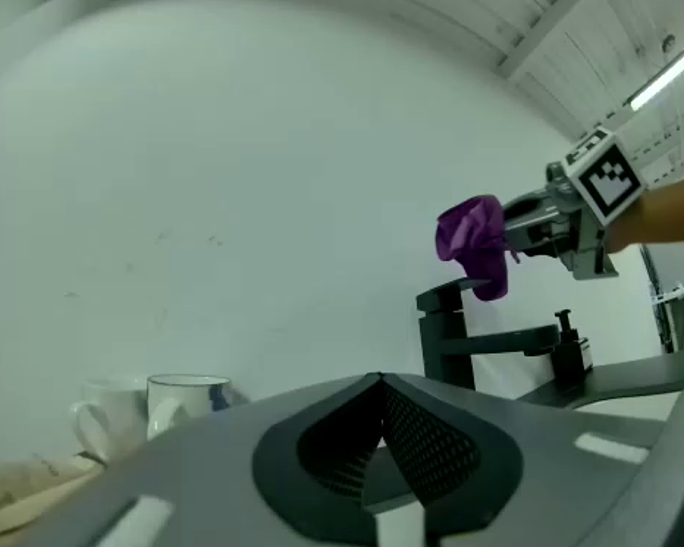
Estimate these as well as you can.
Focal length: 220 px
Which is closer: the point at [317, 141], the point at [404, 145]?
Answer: The point at [317, 141].
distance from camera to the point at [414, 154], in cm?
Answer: 42.4 centimetres.
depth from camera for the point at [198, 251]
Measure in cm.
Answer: 26.5 centimetres.
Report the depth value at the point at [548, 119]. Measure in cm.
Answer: 128.6 centimetres.
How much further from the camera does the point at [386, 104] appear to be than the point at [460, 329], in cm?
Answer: 25.4 centimetres.
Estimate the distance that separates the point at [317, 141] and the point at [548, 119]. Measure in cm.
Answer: 251.6 centimetres.
